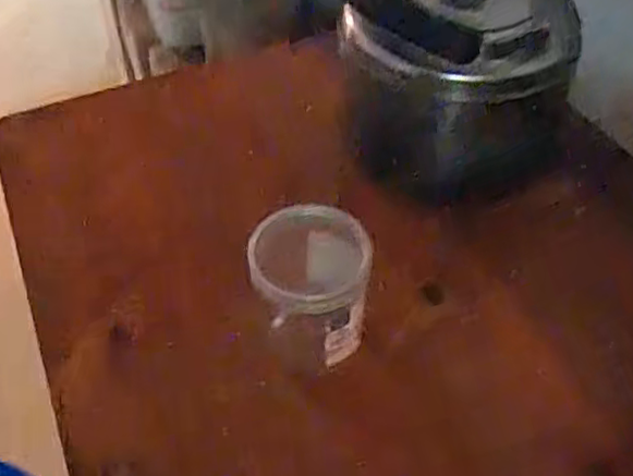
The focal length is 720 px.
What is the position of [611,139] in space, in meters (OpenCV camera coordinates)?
(0.252, -0.084, 0.615)

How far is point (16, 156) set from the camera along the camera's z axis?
79.8 cm

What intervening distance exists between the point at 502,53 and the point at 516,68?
0.083 feet

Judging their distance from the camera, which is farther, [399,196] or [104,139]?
[104,139]

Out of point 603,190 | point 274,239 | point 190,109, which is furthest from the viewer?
point 190,109

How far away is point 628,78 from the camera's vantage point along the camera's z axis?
2.033ft

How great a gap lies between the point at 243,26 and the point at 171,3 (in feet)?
0.757

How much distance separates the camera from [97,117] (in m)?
0.805

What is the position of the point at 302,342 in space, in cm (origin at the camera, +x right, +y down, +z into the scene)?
(-1.0, 7.5, 52.8)

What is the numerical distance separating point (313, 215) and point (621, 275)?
0.271 metres

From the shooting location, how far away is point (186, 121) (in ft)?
2.594

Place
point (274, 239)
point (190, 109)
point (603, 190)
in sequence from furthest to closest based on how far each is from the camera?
point (190, 109) > point (603, 190) > point (274, 239)

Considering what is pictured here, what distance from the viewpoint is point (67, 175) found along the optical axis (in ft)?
2.702

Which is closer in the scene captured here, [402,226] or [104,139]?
[402,226]

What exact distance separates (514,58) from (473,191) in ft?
0.421

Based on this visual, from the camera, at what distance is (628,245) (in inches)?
23.69

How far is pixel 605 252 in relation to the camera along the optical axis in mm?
608

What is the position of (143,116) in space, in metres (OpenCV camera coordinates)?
(-0.190, -0.133, 0.784)

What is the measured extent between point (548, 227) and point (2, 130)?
58.7 cm

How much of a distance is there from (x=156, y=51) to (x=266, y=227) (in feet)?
3.167

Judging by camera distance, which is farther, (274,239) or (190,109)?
(190,109)

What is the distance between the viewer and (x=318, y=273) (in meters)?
0.514

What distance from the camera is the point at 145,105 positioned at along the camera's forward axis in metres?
0.800
